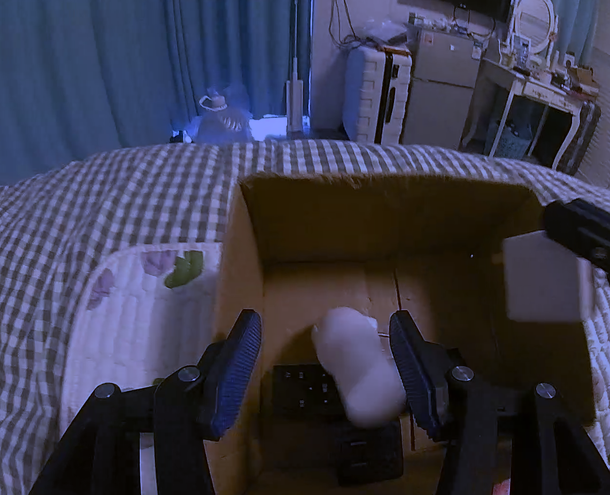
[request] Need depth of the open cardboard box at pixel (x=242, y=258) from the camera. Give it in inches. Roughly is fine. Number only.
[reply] 7
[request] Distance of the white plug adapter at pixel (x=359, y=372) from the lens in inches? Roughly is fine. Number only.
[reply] 6
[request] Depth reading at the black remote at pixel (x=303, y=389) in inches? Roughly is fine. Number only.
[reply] 8
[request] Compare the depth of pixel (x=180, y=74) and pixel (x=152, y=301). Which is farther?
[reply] pixel (x=180, y=74)
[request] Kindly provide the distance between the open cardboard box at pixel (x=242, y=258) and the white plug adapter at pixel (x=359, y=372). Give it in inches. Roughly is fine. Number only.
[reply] 4
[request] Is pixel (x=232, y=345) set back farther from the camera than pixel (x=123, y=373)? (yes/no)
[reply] No
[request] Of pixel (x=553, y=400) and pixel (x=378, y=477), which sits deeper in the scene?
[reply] pixel (x=378, y=477)
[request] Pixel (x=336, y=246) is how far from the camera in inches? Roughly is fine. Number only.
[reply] 9
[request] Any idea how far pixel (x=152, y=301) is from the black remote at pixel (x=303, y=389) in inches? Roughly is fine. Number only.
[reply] 6
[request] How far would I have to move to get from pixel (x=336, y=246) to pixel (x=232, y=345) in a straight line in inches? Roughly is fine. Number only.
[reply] 6
